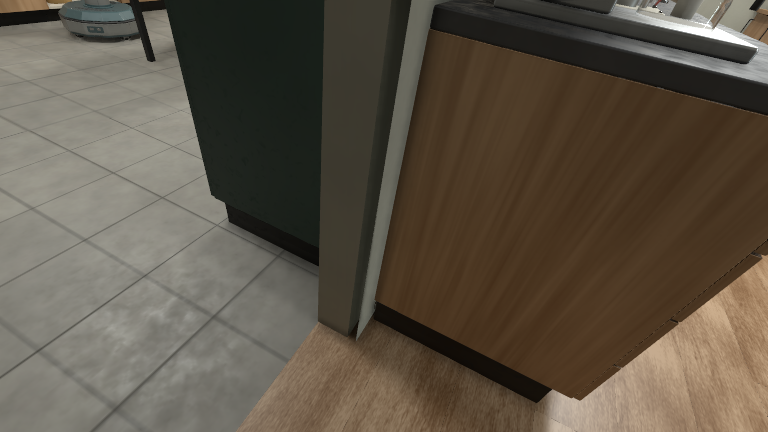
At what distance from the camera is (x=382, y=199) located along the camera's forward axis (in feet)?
2.316

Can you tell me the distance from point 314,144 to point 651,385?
4.228ft

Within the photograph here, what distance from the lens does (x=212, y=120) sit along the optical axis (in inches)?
41.97

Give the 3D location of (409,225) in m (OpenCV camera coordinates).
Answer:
(0.062, 0.023, 0.820)

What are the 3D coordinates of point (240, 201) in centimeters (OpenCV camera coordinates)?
(-53.0, -5.4, 124.3)

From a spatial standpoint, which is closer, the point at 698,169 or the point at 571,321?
the point at 698,169

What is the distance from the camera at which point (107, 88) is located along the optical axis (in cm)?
208.0

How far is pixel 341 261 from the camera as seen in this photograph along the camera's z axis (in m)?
0.852

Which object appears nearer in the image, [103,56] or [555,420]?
[555,420]

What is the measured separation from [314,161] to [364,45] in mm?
489

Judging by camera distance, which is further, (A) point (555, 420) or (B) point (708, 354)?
(B) point (708, 354)

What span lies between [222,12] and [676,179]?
3.315 ft

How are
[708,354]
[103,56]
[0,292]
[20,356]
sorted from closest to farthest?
1. [20,356]
2. [0,292]
3. [708,354]
4. [103,56]

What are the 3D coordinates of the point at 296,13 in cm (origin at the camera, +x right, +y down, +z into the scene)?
(-19.4, -44.9, 74.7)

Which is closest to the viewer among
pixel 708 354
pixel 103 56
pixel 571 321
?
pixel 571 321

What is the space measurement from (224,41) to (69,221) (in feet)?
3.166

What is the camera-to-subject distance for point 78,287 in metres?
1.056

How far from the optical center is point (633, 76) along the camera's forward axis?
0.479 m

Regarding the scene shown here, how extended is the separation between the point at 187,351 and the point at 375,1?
999 mm

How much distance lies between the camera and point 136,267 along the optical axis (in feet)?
3.741

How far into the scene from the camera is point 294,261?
1.255 m

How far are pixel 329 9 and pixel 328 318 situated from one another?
0.827 m

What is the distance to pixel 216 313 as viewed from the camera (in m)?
1.054
